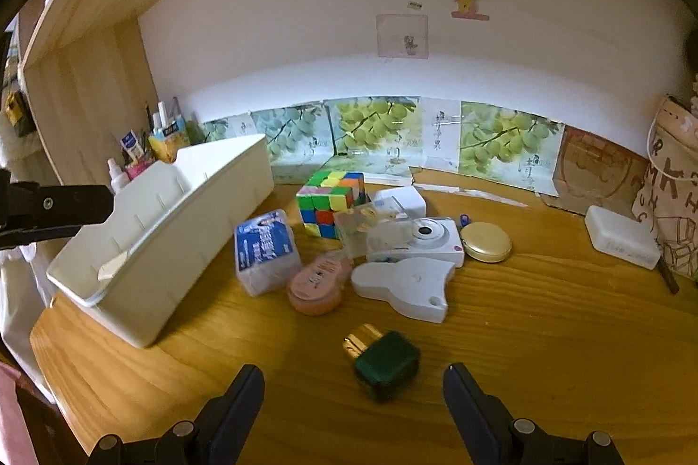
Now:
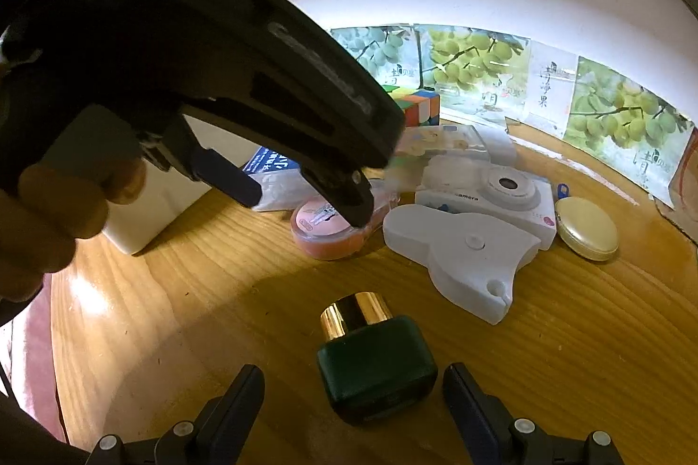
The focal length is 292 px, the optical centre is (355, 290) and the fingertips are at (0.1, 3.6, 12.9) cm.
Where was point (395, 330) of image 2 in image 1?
[393, 337]
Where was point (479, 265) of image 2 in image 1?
[421, 290]
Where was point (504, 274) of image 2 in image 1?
[437, 291]
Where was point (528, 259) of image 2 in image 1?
[450, 277]
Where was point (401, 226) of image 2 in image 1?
[364, 280]
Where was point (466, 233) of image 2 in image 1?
[408, 273]
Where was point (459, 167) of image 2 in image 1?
[391, 230]
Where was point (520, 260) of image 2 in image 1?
[445, 280]
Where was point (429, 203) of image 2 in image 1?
[377, 259]
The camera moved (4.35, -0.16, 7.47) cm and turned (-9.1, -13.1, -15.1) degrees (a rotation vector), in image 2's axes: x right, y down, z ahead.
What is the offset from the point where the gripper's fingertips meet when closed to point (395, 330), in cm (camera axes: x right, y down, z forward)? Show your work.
In image 1: (393, 337)
Lens distortion: small
Corrected for the turn = (393, 337) rotated by (9.1, 13.1, 15.1) degrees = (454, 309)
Parallax in x = 454 - 395 = 59 px
Pixels from centre = 454 - 355 = 99 px
Depth = (focal length × move right - pixels from centre × move ahead) / parallax = (292 × 4.35 - 99 × 7.47) / 59 = (1270.2 - 739.53) / 59 = 530.67 / 59 = 9.0 cm
Right of the camera = (x - centre x) × depth / focal length = (395 - 355) × 9.0 / 292 = 1.2 cm
Down from the camera = (y - centre y) × depth / focal length = (330 - 290) × 9.0 / 292 = 1.2 cm
From the fingertips = (right, down, depth) - fingertips = (1.2, 1.2, 9.0) - (0.1, 3.6, 12.9) = (1.1, -2.4, -3.9) cm
If I closed now, would that point be between the fingertips? no
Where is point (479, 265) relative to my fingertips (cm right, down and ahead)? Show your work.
In image 1: (421, 290)
Lens distortion: too large to triangulate
Depth ≈ 13.0 cm
Right of the camera ≈ 5.9 cm
Down from the camera ≈ -1.2 cm
From the fingertips = (right, down, depth) - fingertips = (5.9, -1.2, 13.0) - (0.1, 3.6, 12.9) = (5.8, -4.8, 0.1) cm
If I closed now, would that point be between the fingertips? no
